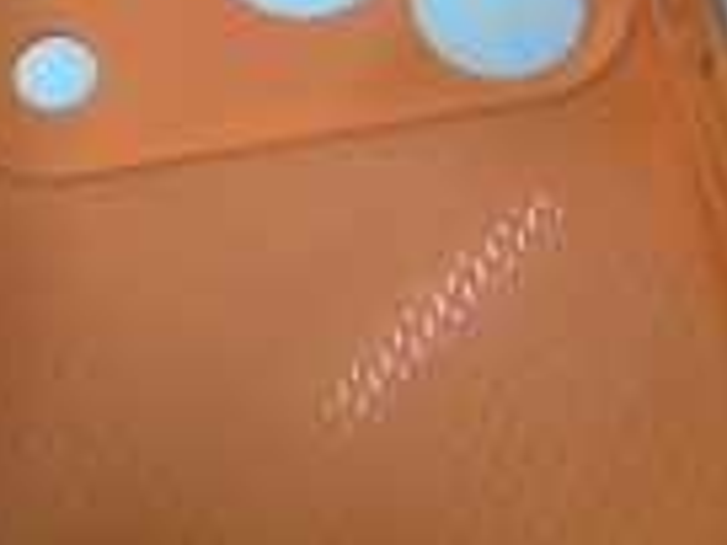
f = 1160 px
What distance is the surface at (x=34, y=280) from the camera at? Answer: ~8.9 cm
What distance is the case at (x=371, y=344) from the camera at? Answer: ~9.1 cm
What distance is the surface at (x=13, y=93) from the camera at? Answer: ~9.2 cm
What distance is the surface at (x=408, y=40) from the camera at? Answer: ~9.9 cm
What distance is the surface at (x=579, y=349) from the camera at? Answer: ~9.2 cm
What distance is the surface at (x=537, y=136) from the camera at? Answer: ~9.7 cm
